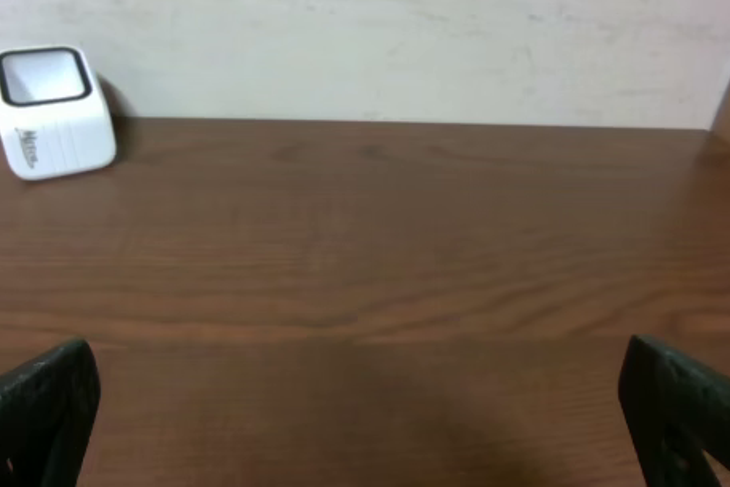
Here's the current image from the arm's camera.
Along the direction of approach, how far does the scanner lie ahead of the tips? ~14.1 inches
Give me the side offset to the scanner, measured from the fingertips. Left 10.3 inches
